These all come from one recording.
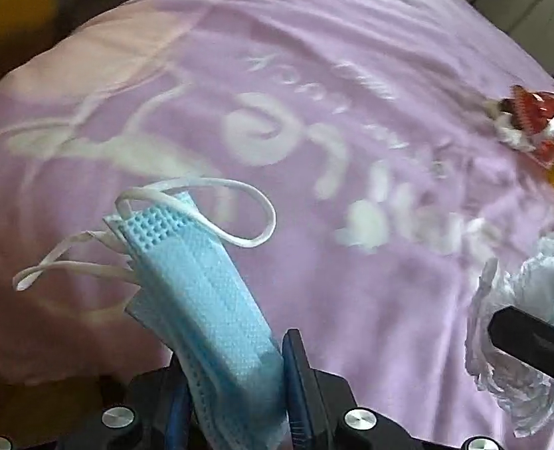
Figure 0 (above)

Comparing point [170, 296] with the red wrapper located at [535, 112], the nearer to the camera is point [170, 296].
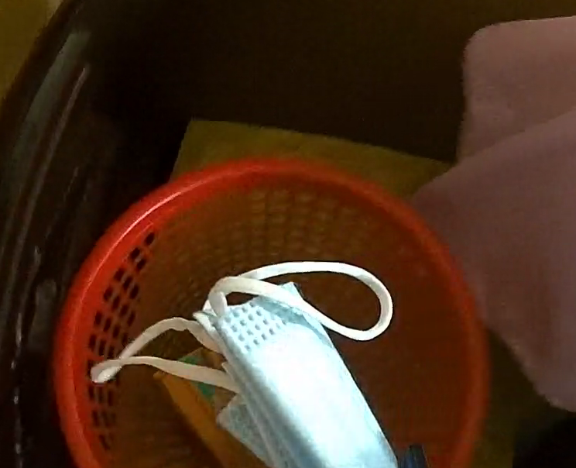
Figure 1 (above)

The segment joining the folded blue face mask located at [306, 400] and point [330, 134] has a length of 42.6 centimetres.
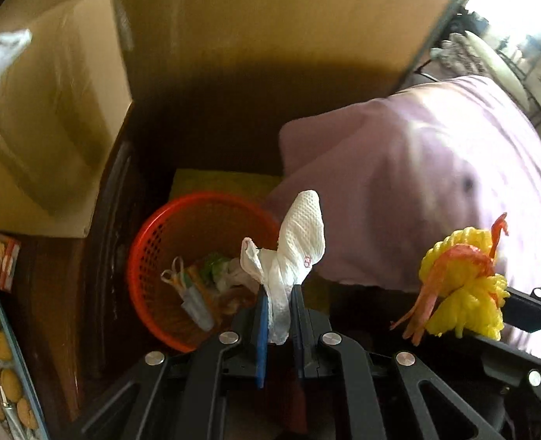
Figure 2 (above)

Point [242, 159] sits 51.4 centimetres from the camera.
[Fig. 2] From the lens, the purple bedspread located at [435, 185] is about 17.0 centimetres away.
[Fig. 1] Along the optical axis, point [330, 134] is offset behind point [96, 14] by 22.3 centimetres.
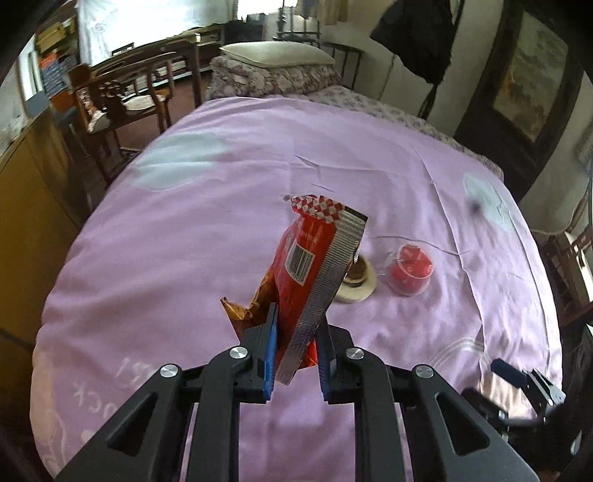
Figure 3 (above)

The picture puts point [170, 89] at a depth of 171.0 centimetres.
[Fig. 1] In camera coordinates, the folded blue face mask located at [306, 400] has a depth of 9.2 centimetres.
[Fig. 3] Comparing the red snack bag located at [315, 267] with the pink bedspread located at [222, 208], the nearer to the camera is the red snack bag.
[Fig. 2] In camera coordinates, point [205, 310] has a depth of 37.4 centimetres.
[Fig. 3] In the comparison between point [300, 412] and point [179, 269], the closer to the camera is point [300, 412].
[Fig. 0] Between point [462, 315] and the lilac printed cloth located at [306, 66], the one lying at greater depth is the lilac printed cloth located at [306, 66].
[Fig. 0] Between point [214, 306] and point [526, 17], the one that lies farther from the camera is point [526, 17].
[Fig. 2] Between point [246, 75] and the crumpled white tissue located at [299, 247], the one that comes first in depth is the crumpled white tissue located at [299, 247].
